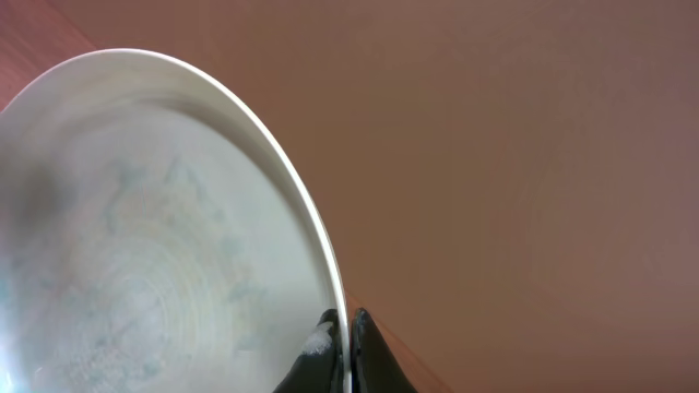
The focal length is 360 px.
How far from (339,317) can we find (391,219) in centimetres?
45.1

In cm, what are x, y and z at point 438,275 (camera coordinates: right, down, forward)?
(14.3, 12.5, 54.9)

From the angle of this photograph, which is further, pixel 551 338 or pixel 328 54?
pixel 551 338

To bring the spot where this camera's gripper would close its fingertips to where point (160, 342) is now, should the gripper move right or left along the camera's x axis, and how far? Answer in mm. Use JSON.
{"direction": "left", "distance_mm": 79}

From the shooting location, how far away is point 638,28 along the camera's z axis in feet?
1.20

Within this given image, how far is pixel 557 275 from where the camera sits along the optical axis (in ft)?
1.65

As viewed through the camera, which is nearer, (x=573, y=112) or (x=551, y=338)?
(x=573, y=112)

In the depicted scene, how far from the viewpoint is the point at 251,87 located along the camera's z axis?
50.3 centimetres

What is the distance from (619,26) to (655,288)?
13.69 inches

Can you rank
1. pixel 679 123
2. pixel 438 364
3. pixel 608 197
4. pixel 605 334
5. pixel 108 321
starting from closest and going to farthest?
pixel 108 321, pixel 679 123, pixel 608 197, pixel 605 334, pixel 438 364

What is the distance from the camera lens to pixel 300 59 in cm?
47.0

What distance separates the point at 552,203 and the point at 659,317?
23.1 centimetres

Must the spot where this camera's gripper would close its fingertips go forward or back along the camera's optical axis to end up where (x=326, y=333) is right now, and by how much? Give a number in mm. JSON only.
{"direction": "back", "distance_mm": 19}

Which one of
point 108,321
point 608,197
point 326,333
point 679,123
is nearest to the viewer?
point 326,333

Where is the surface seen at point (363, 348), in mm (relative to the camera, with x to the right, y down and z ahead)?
(3, 30, 69)

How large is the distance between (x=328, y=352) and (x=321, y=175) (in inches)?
18.39

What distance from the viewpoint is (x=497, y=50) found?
408mm

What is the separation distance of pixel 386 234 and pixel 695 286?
1.342 feet

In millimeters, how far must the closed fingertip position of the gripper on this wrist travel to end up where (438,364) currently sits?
607

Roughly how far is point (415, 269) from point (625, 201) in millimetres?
288

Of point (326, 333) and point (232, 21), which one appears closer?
point (326, 333)

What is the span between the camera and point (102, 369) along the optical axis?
155 mm

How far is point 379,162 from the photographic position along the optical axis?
19.70 inches

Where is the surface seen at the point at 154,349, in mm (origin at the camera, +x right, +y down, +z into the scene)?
(-82, 66, 149)

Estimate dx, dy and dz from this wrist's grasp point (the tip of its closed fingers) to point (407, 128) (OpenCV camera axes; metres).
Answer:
(0.082, -0.124, 0.377)

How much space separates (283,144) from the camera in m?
0.53

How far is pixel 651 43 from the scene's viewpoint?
14.46 inches
